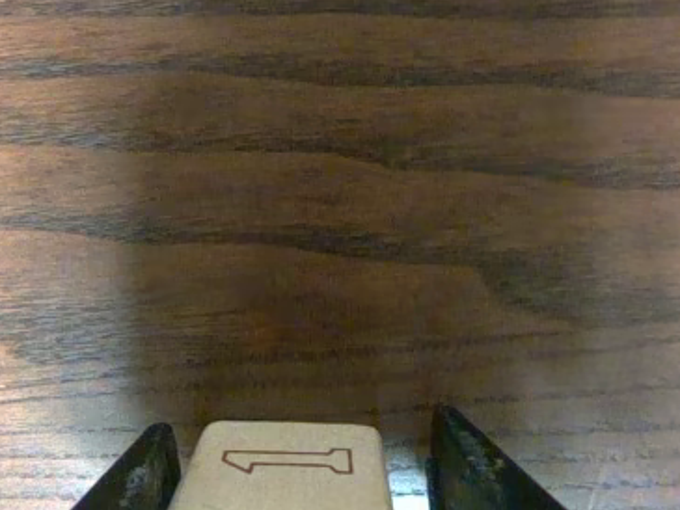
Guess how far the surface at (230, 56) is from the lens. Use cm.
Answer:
Roughly 9.2 centimetres.
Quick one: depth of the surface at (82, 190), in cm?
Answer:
Roughly 9.5 centimetres.
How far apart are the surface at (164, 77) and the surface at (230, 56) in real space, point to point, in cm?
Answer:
Roughly 1.1 centimetres.
